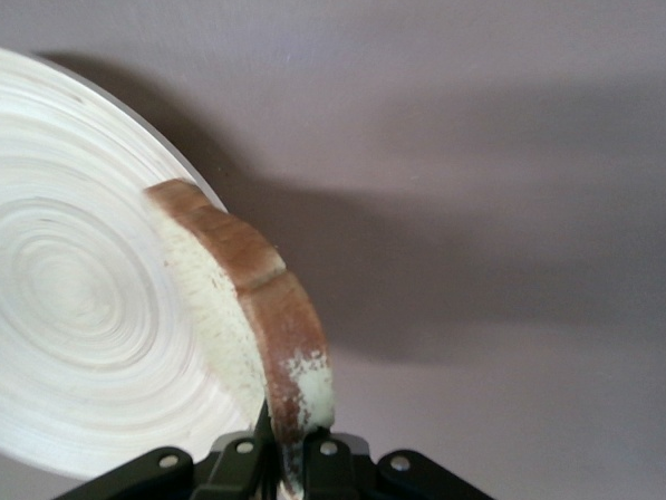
<question>What's the front-to-back distance from the spot at (177, 452) to the spot at (537, 141), relative to the camera?</question>
<answer>About 10.2 cm.</answer>
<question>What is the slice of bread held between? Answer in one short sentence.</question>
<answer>The slice of bread is held between the black gripper's jaws.</answer>
<question>In this photo, does the spot at (660, 26) lie less than 40 cm from the point the shot was taken from?</question>
<answer>Yes.</answer>
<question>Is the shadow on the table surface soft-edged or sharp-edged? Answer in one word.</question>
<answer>Soft</answer>
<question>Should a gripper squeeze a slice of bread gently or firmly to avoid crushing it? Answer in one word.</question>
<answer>Gently</answer>
